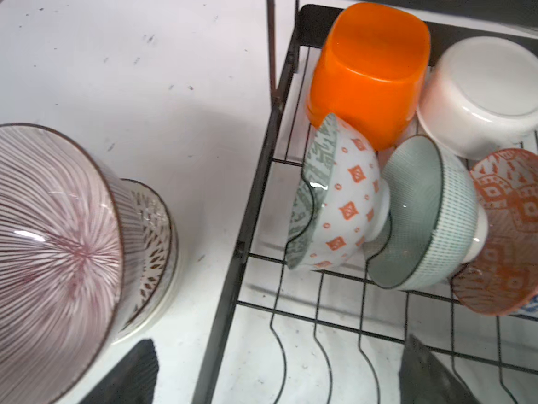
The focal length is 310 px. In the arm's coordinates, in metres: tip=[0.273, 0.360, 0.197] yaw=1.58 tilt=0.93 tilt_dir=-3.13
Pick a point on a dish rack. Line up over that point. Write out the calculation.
Dish rack: pixel (297, 391)
Where the gripper would land: (276, 347)
Offset right in the picture ≈ 0.016 m
Offset up in the picture ≈ -0.030 m
Picture right, in the arm's axes = (cos(yaw), sin(yaw)) = (cos(1.58), sin(1.58)) = (-0.009, 1.000)
Picture up, in the arm's axes = (-sin(yaw), cos(yaw)) = (-1.000, -0.009)
Move = offset right · picture right + offset up · picture up = 0.016 · (-0.009, 1.000) + (-0.030) · (-1.000, -0.009) = (0.030, 0.016) m
Target = tip + move = (0.273, 0.360) + (0.030, 0.016) = (0.303, 0.376) m
Length of the move = √(0.030² + 0.016²) = 0.034 m
Lined up before the move (within 0.02 m)? 0.034 ≥ 0.02, so no
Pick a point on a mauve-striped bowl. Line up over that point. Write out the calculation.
Mauve-striped bowl: pixel (11, 299)
Where the gripper would land: (276, 347)
Offset right in the picture ≈ -0.139 m
Offset up in the picture ≈ 0.022 m
Picture right, in the arm's axes = (cos(yaw), sin(yaw)) = (cos(1.58), sin(1.58)) = (-0.009, 1.000)
Picture up, in the arm's axes = (-sin(yaw), cos(yaw)) = (-1.000, -0.009)
Move = offset right · picture right + offset up · picture up = -0.139 · (-0.009, 1.000) + 0.022 · (-1.000, -0.009) = (-0.021, -0.139) m
Target = tip + move = (0.273, 0.360) + (-0.021, -0.139) = (0.252, 0.221) m
Length of the move = √((-0.021)² + (-0.139)²) = 0.141 m
Lined up before the move (within 0.02 m)? 0.141 ≥ 0.02, so no
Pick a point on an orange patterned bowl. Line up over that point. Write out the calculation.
Orange patterned bowl: pixel (506, 276)
Where the gripper would land: (276, 347)
Offset right in the picture ≈ 0.187 m
Offset up in the picture ≈ 0.047 m
Picture right, in the arm's axes = (cos(yaw), sin(yaw)) = (cos(1.58), sin(1.58)) = (-0.009, 1.000)
Picture up, in the arm's axes = (-sin(yaw), cos(yaw)) = (-1.000, -0.009)
Move = offset right · picture right + offset up · picture up = 0.187 · (-0.009, 1.000) + 0.047 · (-1.000, -0.009) = (-0.049, 0.187) m
Target = tip + move = (0.273, 0.360) + (-0.049, 0.187) = (0.224, 0.547) m
Length of the move = √((-0.049)² + 0.187²) = 0.193 m
Lined up before the move (within 0.02 m)? 0.193 ≥ 0.02, so no
